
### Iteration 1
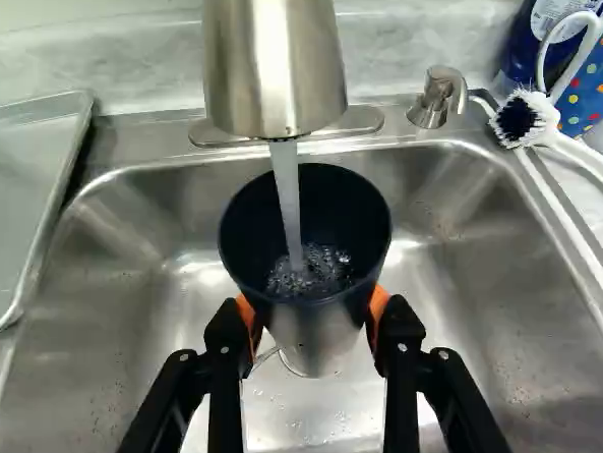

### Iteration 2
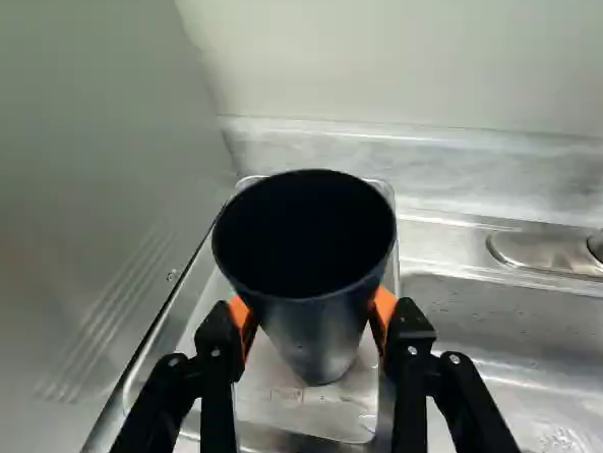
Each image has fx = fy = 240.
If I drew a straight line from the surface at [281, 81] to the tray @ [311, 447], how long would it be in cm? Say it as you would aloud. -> Thirty-nine centimetres
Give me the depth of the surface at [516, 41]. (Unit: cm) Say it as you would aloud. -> Twenty-four centimetres
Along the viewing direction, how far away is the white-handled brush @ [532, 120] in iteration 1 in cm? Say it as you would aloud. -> Twenty-seven centimetres
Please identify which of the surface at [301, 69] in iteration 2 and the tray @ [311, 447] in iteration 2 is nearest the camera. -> The tray @ [311, 447] in iteration 2
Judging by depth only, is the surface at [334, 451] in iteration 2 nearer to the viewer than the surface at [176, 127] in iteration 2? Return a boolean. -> True
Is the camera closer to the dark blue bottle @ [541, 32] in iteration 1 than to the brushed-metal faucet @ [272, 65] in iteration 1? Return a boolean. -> False
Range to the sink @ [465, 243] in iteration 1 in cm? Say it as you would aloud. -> Thirty-seven centimetres
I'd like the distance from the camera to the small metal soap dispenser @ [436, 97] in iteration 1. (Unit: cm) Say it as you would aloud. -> Thirty-one centimetres
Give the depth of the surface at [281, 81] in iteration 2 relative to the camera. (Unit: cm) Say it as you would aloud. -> Thirty-two centimetres
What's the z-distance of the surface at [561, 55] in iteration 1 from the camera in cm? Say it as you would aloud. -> Twenty-eight centimetres
